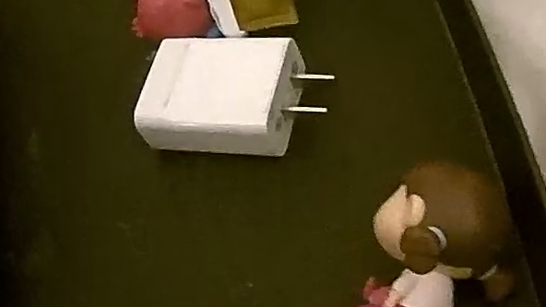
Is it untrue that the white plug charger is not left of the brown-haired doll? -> Yes
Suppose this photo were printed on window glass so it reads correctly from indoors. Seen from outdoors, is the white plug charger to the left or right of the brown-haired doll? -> Right
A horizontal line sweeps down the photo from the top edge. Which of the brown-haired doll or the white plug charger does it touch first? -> The white plug charger
